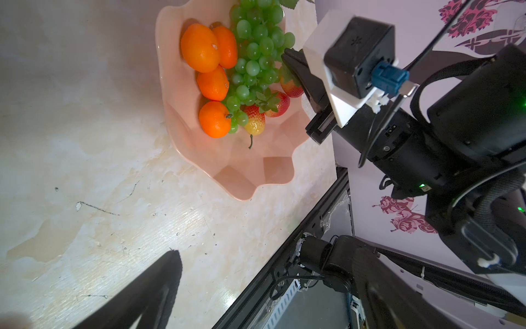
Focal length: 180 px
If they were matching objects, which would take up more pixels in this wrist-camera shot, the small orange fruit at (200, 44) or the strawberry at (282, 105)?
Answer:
the small orange fruit
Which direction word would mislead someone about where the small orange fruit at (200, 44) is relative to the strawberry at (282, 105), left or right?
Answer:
right
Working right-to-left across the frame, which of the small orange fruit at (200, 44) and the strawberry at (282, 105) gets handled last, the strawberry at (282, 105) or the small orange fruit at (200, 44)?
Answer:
the small orange fruit
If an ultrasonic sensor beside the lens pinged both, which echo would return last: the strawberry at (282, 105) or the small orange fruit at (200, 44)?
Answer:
the strawberry
